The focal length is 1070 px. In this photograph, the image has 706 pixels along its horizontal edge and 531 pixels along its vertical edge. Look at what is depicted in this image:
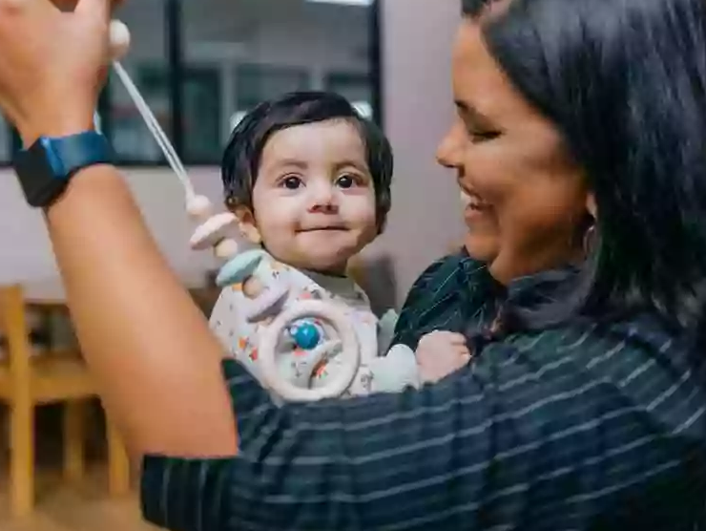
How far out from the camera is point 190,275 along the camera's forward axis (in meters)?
4.55

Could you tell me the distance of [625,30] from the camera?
28.2 inches

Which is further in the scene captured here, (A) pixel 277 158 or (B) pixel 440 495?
(A) pixel 277 158

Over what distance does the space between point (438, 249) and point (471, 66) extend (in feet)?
15.2

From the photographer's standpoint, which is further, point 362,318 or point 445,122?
point 445,122

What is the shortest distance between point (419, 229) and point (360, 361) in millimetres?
4112

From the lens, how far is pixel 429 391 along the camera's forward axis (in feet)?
2.27

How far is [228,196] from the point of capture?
146 cm

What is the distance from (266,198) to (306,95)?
0.16 metres

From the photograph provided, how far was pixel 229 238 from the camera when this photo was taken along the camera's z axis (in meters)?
0.96

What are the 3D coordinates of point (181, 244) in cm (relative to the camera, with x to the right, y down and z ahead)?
(-74, -9, 465)

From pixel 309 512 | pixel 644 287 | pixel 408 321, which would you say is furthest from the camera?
pixel 408 321

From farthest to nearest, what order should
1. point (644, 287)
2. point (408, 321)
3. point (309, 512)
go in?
point (408, 321)
point (644, 287)
point (309, 512)

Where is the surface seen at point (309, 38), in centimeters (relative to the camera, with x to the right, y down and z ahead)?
(-21, -110, 521)

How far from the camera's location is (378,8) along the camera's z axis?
5310mm

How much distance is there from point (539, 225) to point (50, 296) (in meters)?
3.42

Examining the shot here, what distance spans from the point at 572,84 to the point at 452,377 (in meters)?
0.21

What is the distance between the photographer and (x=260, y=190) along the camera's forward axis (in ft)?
4.57

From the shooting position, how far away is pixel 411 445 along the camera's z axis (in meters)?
0.65

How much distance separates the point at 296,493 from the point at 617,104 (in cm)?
33

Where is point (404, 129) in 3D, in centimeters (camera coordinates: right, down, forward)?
(25, -67, 529)

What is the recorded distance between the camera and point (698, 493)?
723 millimetres

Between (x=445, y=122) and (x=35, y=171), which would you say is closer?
(x=35, y=171)
